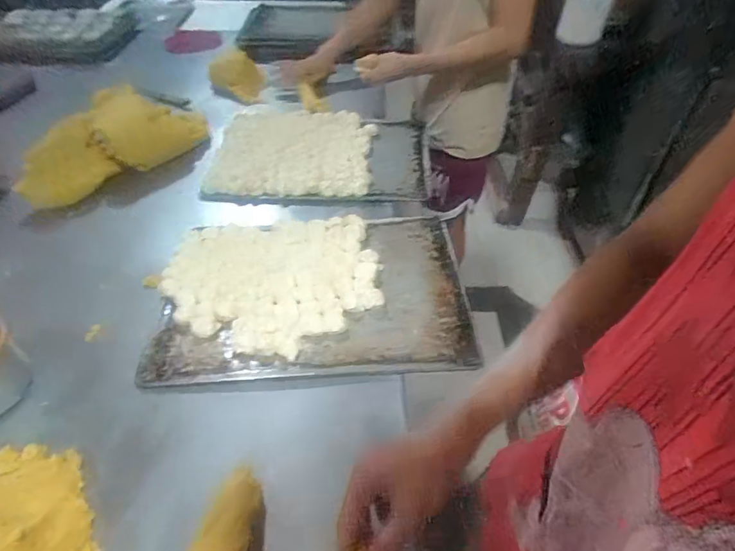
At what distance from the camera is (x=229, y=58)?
118.6cm

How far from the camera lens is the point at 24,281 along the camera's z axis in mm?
718

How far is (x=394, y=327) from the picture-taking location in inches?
25.54

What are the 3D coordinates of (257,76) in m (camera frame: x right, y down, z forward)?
(-0.299, -0.542, 1.233)

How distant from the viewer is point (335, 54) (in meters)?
1.321

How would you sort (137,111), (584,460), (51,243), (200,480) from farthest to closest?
(137,111)
(51,243)
(200,480)
(584,460)

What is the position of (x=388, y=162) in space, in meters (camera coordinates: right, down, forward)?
(0.044, -0.237, 0.956)

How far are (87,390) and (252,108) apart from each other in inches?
32.56

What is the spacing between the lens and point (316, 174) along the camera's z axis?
908 mm

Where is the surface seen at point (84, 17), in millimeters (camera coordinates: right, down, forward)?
(-957, -873, 1535)

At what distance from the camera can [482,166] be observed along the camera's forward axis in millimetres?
1248

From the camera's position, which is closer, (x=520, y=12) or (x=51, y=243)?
(x=51, y=243)

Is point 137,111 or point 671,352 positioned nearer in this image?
point 671,352

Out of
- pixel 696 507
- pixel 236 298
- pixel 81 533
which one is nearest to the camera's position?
pixel 696 507

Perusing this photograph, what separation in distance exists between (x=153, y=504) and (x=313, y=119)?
83.0 centimetres

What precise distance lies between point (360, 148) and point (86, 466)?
74.6cm

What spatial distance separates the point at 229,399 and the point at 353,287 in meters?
0.239

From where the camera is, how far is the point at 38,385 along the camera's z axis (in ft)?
1.914

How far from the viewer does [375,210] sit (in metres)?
0.868

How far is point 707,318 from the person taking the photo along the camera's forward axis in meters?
0.207

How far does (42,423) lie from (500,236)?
1.853 m

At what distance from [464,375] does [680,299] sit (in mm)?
376

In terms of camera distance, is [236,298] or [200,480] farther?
[236,298]
